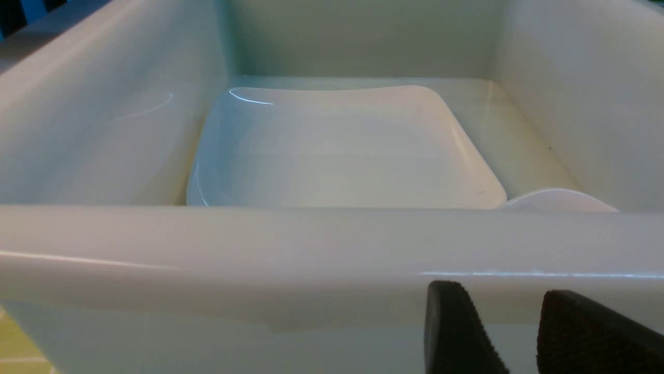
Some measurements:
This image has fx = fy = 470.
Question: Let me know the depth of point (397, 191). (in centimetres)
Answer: 37 cm

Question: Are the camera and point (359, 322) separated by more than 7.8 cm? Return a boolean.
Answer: True

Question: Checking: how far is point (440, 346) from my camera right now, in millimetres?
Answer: 83 mm

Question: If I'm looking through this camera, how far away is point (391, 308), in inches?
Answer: 5 in

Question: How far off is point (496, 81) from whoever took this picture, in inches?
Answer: 21 in

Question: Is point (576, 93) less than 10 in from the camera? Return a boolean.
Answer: False

